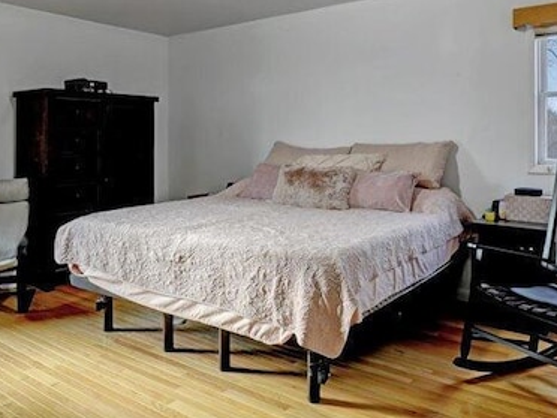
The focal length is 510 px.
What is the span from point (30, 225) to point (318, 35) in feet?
9.90

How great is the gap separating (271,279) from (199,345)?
1.00 m

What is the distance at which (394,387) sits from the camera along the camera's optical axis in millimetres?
2635

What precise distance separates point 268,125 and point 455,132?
187 cm

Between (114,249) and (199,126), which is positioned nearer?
(114,249)

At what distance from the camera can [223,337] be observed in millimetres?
2806

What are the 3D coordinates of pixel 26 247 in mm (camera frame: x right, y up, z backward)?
(-1868, -279, -3840)

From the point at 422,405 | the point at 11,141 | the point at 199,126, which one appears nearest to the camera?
the point at 422,405

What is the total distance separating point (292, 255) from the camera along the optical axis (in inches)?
93.6

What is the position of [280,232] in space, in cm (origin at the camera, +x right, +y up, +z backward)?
(1, -12, -281)

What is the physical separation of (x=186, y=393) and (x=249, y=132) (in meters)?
3.15

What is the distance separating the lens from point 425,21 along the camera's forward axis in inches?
158

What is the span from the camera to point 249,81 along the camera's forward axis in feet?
17.0

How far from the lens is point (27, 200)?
4305 mm

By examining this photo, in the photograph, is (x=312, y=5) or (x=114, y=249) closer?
(x=114, y=249)

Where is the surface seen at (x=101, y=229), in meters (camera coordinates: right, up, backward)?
(-1.08, -0.12, -3.16)

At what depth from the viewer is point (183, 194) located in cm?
590

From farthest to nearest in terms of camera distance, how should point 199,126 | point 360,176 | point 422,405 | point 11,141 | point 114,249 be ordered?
point 199,126 > point 11,141 > point 360,176 > point 114,249 > point 422,405

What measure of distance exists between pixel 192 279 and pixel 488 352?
1748 mm

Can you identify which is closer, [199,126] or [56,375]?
[56,375]

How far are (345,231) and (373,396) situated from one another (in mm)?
826

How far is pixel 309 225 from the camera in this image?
305cm

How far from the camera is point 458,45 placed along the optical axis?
388 centimetres
